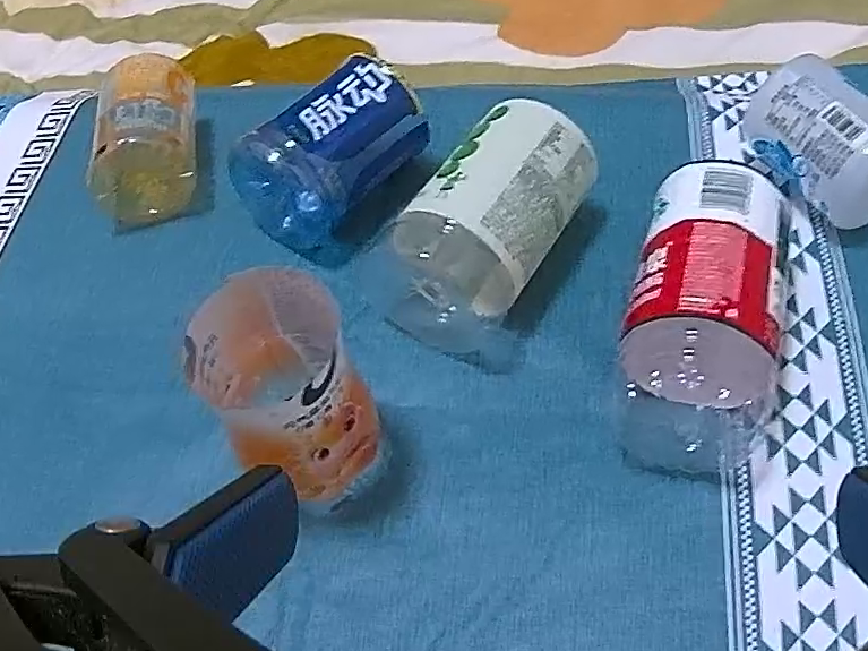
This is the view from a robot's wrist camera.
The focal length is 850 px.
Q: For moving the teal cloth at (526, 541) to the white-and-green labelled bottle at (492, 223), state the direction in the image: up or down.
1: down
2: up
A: 2
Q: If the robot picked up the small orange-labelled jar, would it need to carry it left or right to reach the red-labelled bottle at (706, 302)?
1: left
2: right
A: 2
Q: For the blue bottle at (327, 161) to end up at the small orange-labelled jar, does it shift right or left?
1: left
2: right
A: 1
